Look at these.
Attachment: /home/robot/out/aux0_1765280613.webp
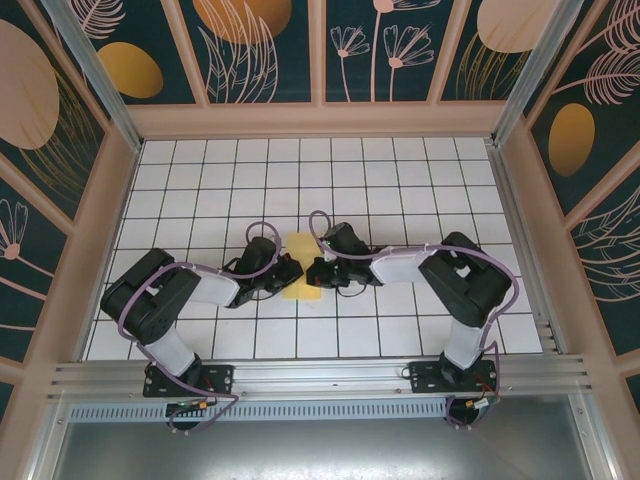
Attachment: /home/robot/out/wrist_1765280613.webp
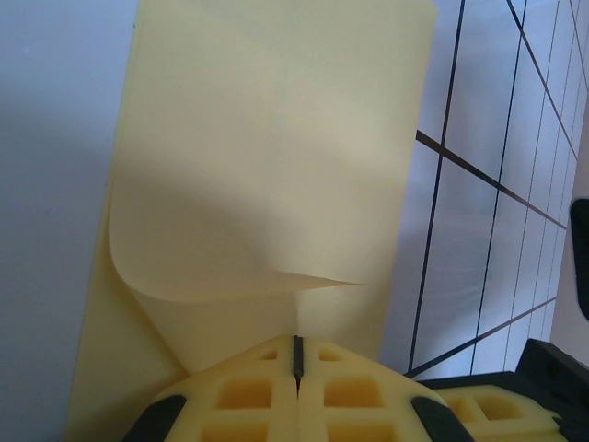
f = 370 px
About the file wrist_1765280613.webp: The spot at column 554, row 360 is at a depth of 12.6 cm.
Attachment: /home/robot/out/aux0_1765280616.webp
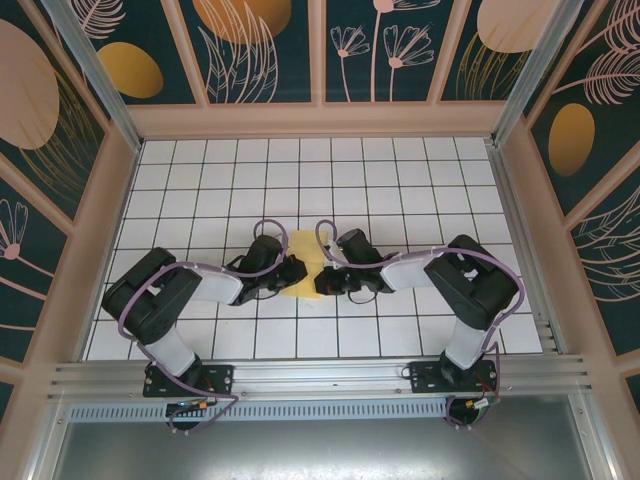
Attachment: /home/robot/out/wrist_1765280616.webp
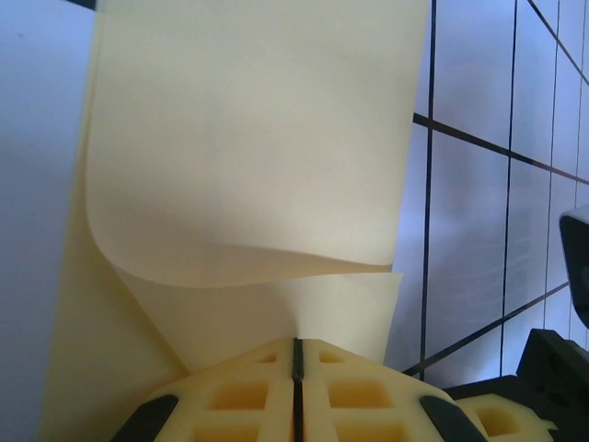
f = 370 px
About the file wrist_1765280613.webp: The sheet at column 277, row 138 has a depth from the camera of 8.7 cm.
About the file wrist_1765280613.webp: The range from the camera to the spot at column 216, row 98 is 7.4 cm.
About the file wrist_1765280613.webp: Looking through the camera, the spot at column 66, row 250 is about 5.7 cm away.
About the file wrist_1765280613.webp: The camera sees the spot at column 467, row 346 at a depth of 22.3 cm.
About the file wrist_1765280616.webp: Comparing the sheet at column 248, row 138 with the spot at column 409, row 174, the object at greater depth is the spot at column 409, row 174.
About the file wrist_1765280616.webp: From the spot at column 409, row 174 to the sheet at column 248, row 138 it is 7.5 cm.
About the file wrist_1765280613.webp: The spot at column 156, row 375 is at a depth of 7.1 cm.
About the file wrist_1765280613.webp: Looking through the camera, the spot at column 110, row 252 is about 6.2 cm away.
